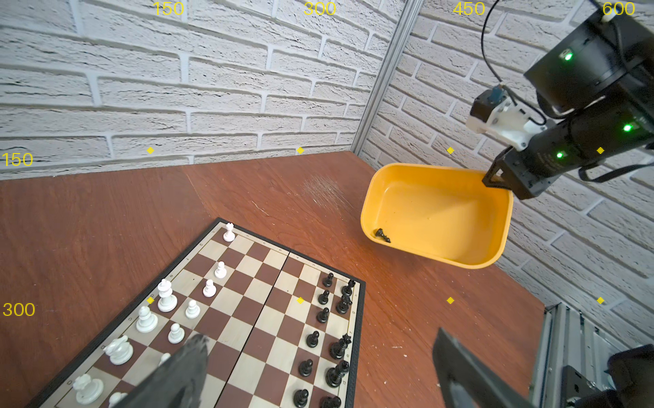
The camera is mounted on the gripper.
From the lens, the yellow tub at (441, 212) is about 46.5 cm away.
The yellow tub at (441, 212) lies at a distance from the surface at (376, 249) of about 15.3 cm.
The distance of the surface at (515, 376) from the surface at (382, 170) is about 41.8 cm.
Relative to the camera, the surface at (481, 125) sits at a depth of 34.6 cm.
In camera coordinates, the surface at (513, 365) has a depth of 40.7 cm.
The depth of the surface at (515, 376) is 39.1 cm.
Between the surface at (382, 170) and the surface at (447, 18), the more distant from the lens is the surface at (447, 18).
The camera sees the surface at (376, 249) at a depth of 51.5 cm.
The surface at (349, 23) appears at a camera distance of 60.0 cm.
